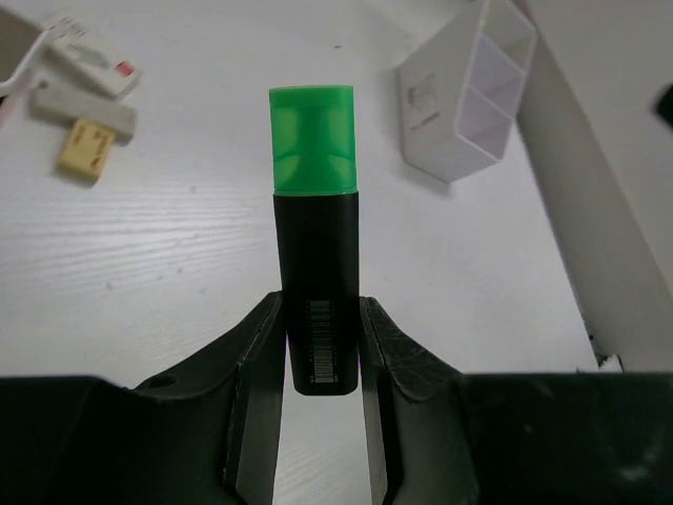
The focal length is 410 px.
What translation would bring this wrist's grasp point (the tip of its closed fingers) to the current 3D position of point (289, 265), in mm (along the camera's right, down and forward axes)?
(-10, -14, -17)

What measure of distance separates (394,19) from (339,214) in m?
0.520

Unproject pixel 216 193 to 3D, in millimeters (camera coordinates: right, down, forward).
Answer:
(-92, -49, 305)

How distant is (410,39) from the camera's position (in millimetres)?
557

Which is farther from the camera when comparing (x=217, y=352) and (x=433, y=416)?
(x=217, y=352)

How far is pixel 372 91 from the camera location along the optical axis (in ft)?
1.537

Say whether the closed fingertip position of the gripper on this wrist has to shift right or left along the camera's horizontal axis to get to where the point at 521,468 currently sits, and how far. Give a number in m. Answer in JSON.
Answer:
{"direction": "right", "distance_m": 0.019}

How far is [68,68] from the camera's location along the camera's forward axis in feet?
0.818

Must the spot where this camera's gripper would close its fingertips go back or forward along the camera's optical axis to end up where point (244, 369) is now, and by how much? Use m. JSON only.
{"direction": "back", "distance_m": 0.069}

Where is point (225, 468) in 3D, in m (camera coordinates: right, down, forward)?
(-0.018, 0.033, 0.065)

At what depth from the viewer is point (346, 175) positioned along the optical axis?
12.7cm

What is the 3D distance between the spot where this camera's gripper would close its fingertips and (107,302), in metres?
0.159

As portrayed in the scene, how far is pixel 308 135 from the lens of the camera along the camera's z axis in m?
0.122

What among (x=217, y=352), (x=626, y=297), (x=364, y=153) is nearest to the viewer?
(x=217, y=352)

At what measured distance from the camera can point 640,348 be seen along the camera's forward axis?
27.70 inches

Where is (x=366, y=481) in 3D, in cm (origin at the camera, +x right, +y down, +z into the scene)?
(2.1, 17.7, 32.5)

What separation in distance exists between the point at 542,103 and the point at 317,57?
52.3 centimetres

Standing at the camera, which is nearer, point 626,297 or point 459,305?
point 459,305

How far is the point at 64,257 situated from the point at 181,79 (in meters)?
0.161

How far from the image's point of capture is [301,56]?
0.405m

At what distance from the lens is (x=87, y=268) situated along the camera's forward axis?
0.238 m

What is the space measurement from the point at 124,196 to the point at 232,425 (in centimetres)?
23.9

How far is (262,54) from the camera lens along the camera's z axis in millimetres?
372

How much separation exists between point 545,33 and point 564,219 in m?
0.329

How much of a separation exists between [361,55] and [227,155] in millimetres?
242

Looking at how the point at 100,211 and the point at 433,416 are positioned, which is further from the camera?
the point at 100,211

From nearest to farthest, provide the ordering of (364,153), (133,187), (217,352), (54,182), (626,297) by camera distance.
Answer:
(217,352), (54,182), (133,187), (364,153), (626,297)
